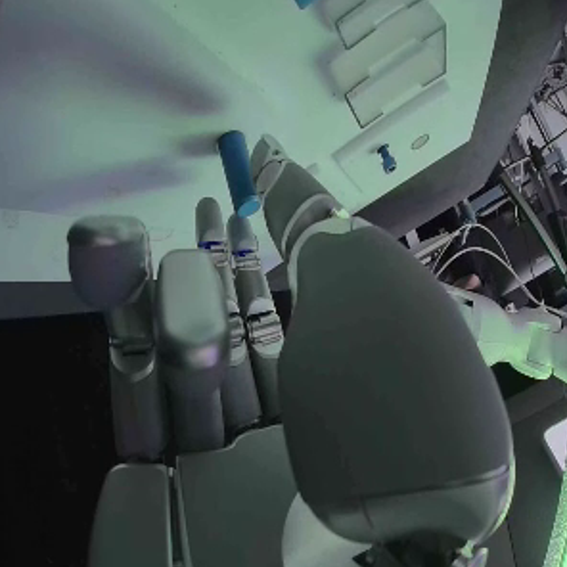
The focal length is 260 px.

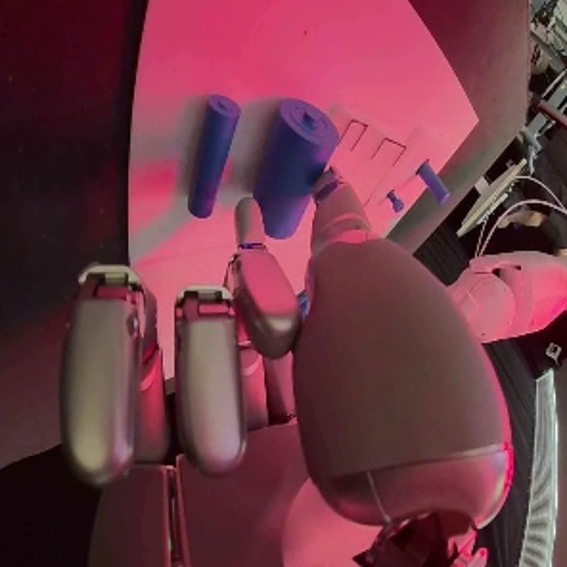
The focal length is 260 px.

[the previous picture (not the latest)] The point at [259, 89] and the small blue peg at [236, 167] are 1.5 inches apart.
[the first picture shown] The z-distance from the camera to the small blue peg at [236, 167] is 5.2 inches.
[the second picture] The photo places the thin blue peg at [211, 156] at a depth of 4.0 inches.
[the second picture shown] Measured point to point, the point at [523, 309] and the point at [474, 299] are 4.1 inches apart.
